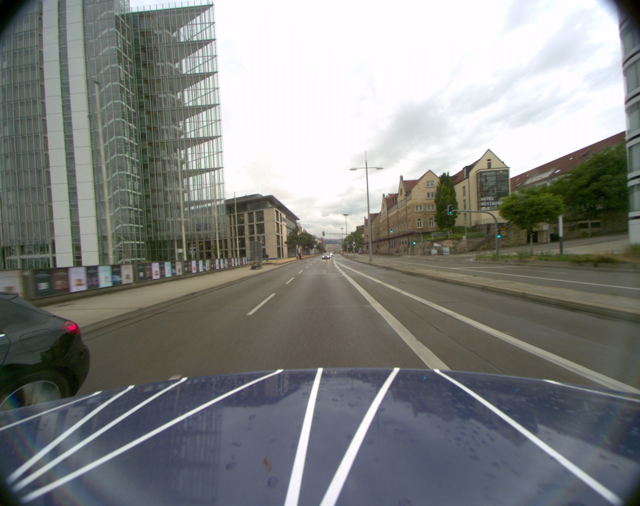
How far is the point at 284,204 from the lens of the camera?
79.2 m

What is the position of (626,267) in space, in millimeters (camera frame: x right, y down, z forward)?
(17890, 847, 13114)

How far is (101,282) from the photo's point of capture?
351 inches

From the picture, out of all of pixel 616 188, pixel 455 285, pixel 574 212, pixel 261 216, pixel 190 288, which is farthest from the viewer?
pixel 261 216

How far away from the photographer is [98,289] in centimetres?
873

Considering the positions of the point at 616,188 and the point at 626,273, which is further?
the point at 616,188

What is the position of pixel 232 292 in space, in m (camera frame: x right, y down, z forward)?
(-3.95, 1.80, 10.20)

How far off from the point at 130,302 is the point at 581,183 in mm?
61679

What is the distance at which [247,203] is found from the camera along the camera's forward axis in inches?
2864

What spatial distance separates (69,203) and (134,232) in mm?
14798

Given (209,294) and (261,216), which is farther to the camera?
(261,216)

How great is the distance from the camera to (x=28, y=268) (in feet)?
165

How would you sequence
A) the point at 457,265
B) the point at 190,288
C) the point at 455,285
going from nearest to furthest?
the point at 455,285 → the point at 190,288 → the point at 457,265

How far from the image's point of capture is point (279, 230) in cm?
7000

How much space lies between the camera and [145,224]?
169 ft

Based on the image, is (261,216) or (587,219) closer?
(587,219)

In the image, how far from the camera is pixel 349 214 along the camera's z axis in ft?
214

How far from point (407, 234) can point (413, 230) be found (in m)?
4.11

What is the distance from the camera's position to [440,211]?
47.5 m

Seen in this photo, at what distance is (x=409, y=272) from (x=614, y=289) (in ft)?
26.7

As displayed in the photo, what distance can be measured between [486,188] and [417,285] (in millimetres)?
48387

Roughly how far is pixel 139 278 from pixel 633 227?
3811cm

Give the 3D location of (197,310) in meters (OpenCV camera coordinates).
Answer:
(-3.93, 1.82, 7.22)
